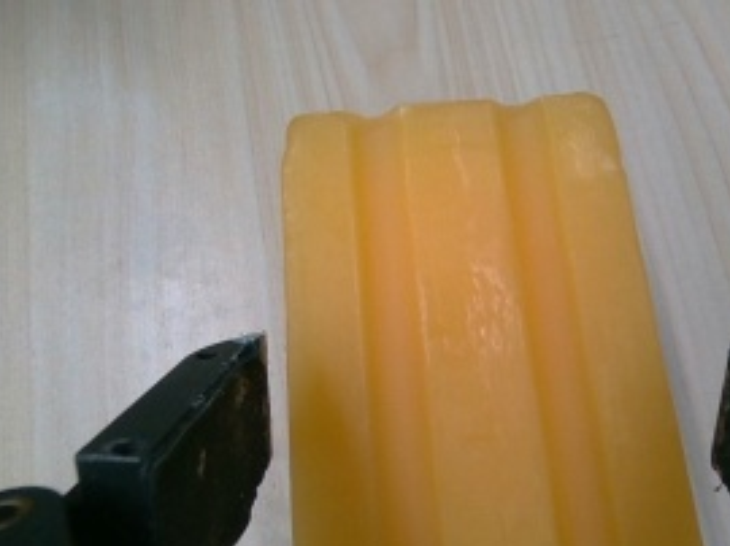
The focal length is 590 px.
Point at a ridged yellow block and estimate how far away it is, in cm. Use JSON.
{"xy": [496, 523], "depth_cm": 10.3}
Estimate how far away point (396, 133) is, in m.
0.124
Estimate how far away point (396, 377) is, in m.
0.110
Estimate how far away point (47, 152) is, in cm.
22.1
